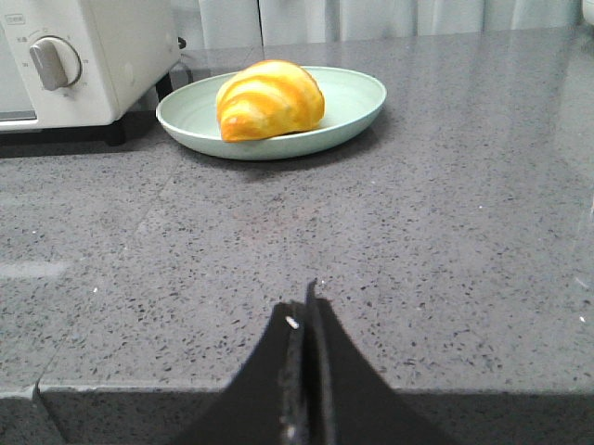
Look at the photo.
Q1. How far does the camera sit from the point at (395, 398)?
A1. 0.073 meters

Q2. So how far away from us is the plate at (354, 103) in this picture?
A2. 0.418 meters

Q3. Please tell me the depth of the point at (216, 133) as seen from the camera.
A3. 0.391 meters

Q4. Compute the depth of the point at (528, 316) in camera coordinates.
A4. 0.200 meters

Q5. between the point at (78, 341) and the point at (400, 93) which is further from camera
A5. The point at (400, 93)

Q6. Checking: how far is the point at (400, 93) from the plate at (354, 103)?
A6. 0.079 meters

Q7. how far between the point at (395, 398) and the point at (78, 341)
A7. 0.178 meters

